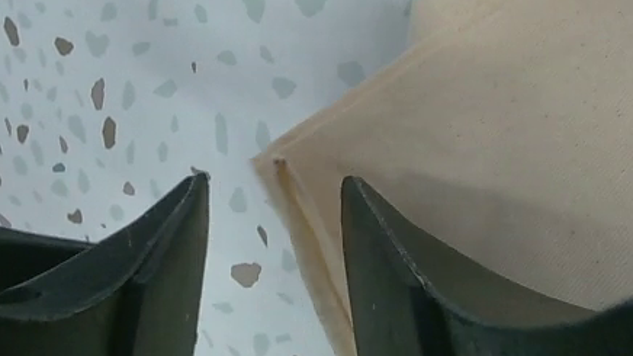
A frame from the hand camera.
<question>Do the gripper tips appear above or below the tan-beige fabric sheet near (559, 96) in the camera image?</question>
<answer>below</answer>
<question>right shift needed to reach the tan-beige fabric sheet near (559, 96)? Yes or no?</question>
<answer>yes</answer>
